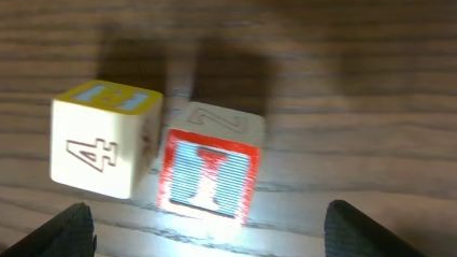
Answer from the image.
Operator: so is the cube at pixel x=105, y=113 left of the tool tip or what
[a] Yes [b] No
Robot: a
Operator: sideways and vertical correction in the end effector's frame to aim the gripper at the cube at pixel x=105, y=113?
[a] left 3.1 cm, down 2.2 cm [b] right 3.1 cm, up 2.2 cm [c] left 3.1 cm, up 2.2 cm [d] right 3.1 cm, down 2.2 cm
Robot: c
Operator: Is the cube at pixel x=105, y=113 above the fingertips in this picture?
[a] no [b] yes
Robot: b
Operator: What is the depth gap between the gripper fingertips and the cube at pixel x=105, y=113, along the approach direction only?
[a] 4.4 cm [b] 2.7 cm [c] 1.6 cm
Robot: b
